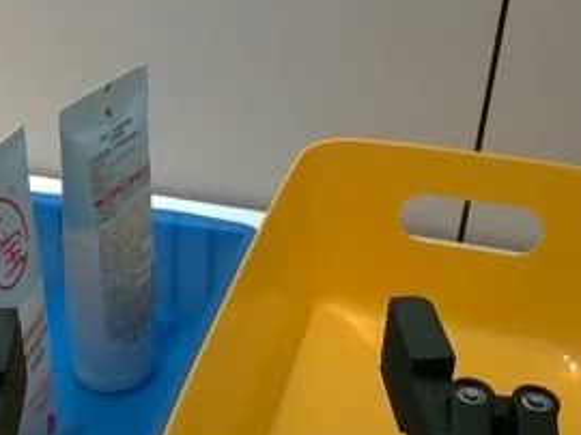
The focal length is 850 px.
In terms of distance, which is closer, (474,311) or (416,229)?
(474,311)

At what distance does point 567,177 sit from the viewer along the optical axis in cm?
42.3

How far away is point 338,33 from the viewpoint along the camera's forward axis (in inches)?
21.64

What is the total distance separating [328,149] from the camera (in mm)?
444

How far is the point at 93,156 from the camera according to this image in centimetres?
37.9

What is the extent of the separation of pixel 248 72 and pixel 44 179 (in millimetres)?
205

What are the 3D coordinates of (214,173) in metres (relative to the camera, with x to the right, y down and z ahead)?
(-0.058, -0.033, 0.631)

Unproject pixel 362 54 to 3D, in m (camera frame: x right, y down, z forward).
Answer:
(0.044, -0.104, 0.555)

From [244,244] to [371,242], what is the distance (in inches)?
2.81

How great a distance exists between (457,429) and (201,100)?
472 mm

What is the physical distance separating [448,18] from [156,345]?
262 mm

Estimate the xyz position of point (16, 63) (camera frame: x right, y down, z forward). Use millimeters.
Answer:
(-207, -117, 620)

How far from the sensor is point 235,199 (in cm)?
63.8

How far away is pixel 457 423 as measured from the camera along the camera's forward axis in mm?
155

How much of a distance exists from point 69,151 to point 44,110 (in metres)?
0.28

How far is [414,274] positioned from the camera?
0.47 meters

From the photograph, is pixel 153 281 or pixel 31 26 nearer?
pixel 153 281

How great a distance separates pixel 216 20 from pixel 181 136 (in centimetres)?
9.5

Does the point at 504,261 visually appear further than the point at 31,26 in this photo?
No

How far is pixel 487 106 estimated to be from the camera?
555 millimetres

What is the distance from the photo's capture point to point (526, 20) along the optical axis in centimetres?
51.4
